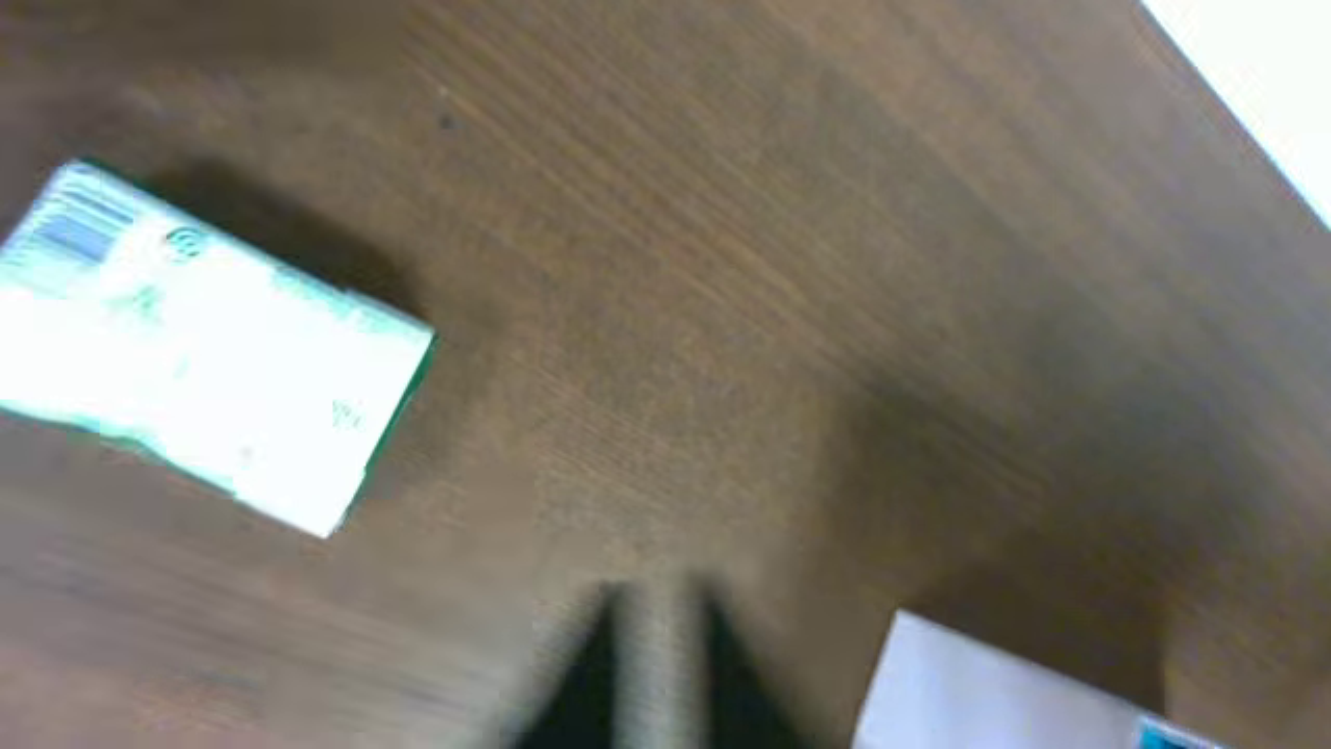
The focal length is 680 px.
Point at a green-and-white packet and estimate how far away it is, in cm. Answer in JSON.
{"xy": [209, 406], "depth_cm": 15.5}
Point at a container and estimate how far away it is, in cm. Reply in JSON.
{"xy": [978, 687], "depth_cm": 22.3}
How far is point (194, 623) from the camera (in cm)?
17.8
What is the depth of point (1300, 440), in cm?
38.4
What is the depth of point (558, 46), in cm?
21.9
